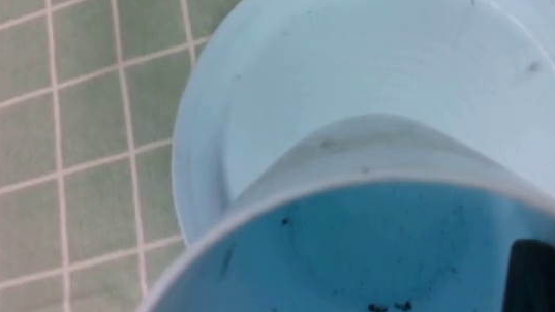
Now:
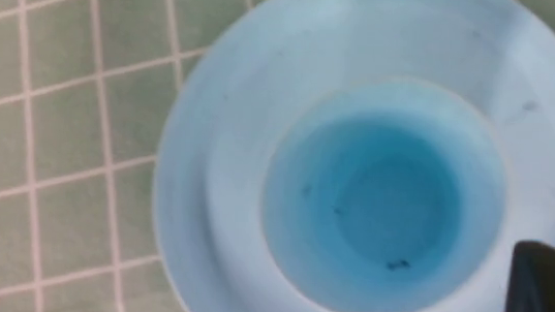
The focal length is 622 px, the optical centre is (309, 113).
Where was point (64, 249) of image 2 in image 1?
[91, 229]
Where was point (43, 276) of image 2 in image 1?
[71, 260]
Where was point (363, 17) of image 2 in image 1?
out of view
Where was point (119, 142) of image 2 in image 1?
[139, 126]
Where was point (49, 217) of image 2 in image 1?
[76, 200]
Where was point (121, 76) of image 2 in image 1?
[139, 66]
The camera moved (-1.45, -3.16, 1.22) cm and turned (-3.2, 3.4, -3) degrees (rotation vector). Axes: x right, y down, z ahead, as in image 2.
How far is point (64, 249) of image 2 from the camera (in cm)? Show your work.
Match in image 1: (91, 229)
Lens distortion: small
With the camera's turn undone = (91, 229) rotated by (3.2, -3.4, 3) degrees = (46, 183)
Shift in y = 183 - 249 = -66 px
Pixels from centre = 183 - 113 = 70 px
Depth = (focal length * move down - pixels from centre * move ahead) / shift = (622 * (-3.16) - 70 * 1.22) / (-66) = (-1965.52 - 85.4) / (-66) = -2050.92 / (-66) = 31.1 cm
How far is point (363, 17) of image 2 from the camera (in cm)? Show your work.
Match in image 1: out of view, so can't triangulate
Depth: about 29.7 cm
